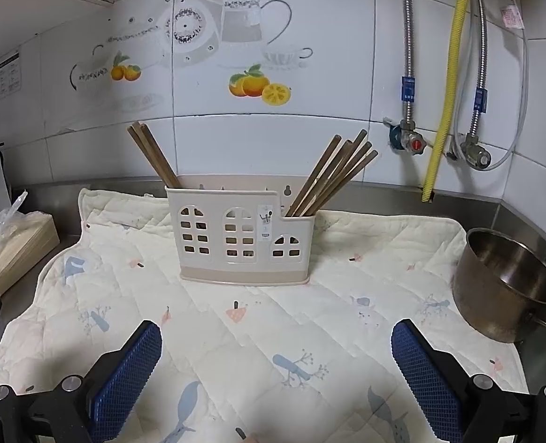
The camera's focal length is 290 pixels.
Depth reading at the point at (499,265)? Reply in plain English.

About 0.377 m from the camera.

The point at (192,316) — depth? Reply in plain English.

The camera is 0.345 m from the point at (192,316).

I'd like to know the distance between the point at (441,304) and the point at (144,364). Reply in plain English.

Just about 0.408 m.

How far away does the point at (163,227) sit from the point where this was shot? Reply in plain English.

Estimated at 0.494 m.

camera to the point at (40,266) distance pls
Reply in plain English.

Approximately 0.433 m.

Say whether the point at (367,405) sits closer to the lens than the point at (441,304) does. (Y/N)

Y

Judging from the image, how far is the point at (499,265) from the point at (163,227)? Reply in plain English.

0.597 m

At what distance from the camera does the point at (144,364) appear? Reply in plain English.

That's 0.090 m.

